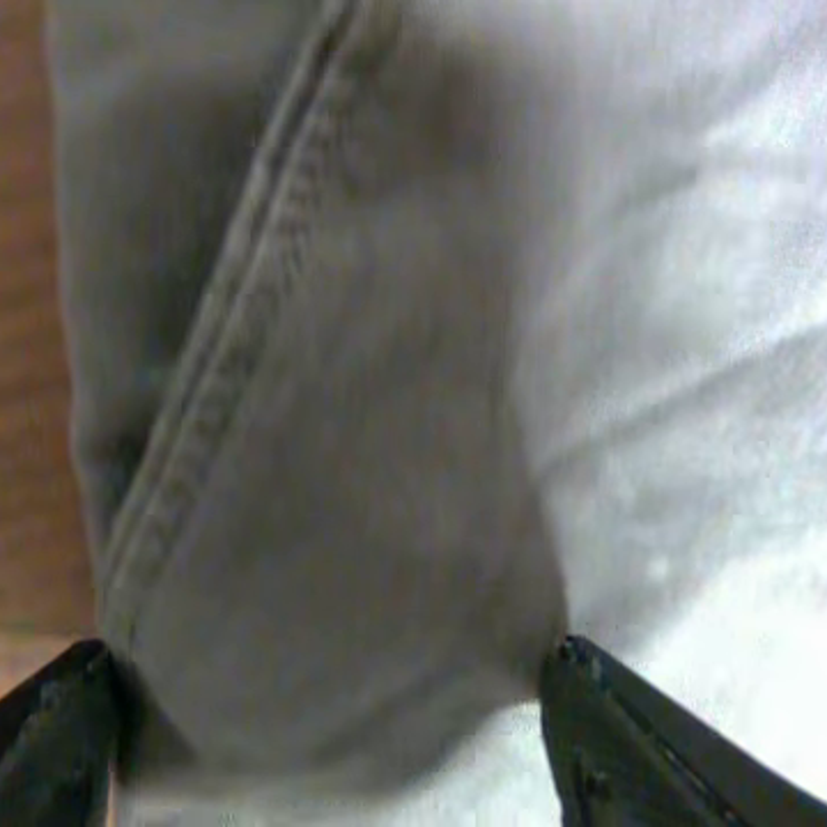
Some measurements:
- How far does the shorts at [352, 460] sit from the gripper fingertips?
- about 2.9 cm
